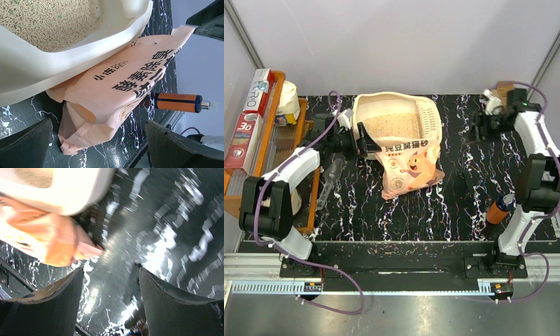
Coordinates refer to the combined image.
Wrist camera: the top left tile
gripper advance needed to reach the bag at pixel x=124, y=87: 42 mm
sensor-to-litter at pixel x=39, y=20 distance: 231 mm
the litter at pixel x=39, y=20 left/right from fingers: 83 mm left
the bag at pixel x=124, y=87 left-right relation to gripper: right
